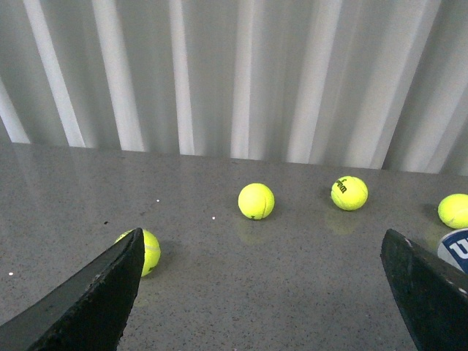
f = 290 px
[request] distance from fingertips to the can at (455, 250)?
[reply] 41.1 cm.
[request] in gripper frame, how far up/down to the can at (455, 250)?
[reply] 20.6 cm down.
